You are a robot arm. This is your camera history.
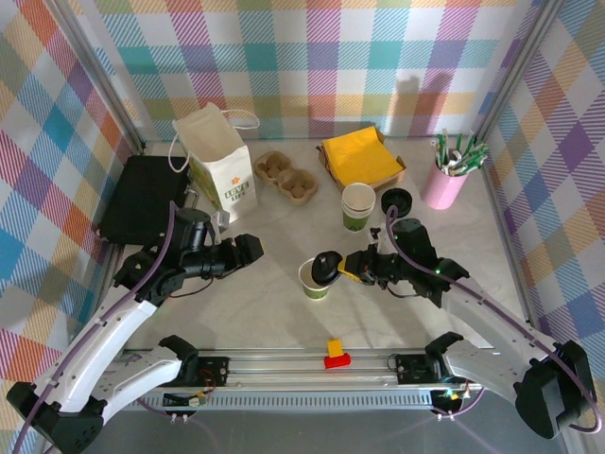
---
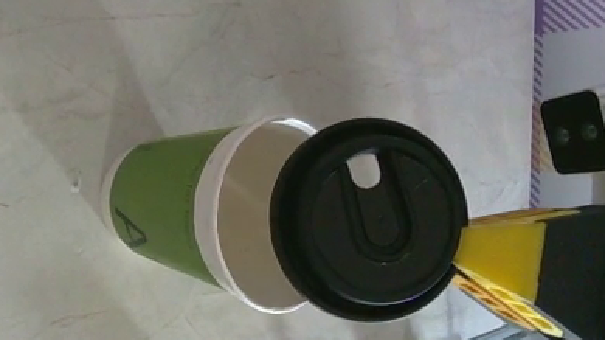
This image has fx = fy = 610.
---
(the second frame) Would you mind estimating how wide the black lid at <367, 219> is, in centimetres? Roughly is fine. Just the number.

8

